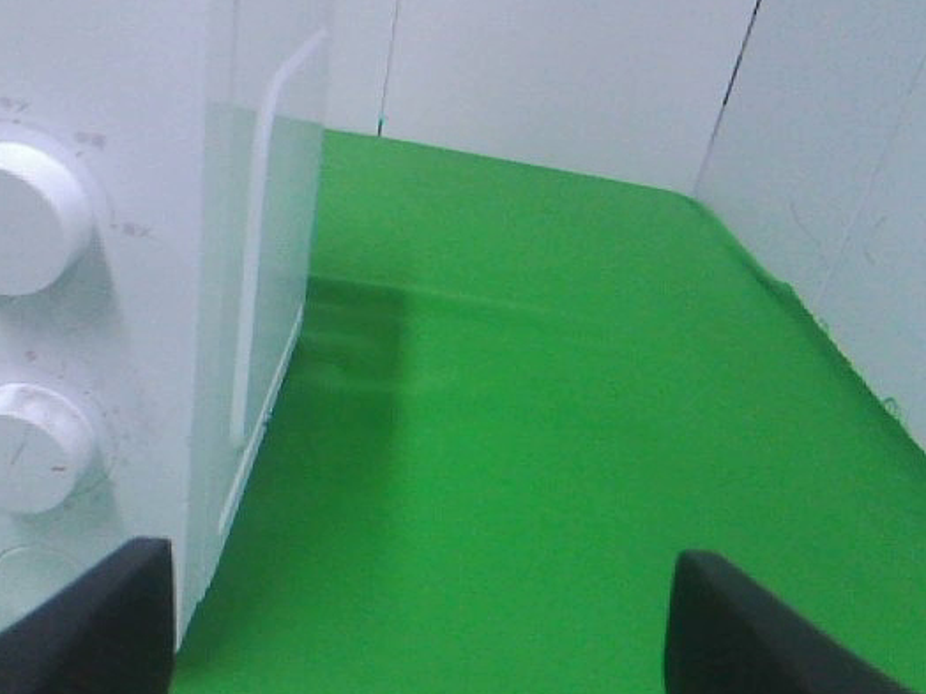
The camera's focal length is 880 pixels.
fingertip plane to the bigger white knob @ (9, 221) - 12 cm
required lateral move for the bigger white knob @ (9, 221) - Left
